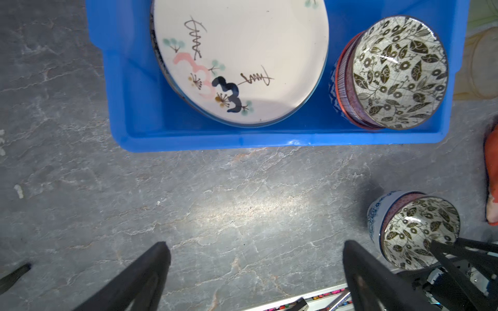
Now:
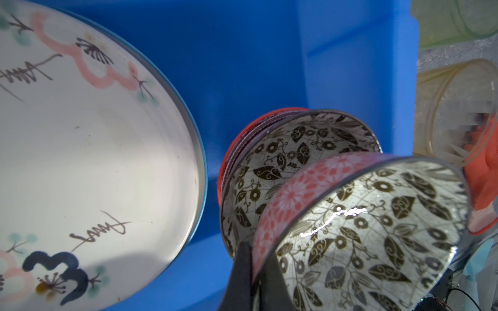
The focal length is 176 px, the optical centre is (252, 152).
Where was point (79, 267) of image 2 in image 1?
[238, 96]
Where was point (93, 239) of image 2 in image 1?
[251, 82]
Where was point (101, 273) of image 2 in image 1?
[249, 105]
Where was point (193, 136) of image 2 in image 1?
[328, 32]
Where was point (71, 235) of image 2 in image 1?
[241, 74]
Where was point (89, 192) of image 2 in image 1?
[259, 51]
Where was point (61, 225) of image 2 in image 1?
[238, 65]
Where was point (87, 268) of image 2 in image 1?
[242, 99]
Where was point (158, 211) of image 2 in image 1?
[291, 76]
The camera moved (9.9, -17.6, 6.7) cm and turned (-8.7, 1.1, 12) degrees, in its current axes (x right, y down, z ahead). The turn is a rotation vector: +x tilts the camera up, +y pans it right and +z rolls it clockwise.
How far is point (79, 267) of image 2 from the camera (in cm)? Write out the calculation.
Same point in image 1: (238, 96)
Lens distortion: small, but non-square pixels can throw off triangulation
Depth ≈ 13.9 cm
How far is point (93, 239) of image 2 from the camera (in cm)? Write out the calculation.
Same point in image 1: (251, 82)
Lens distortion: small, but non-square pixels can throw off triangulation
Depth ≈ 13.8 cm
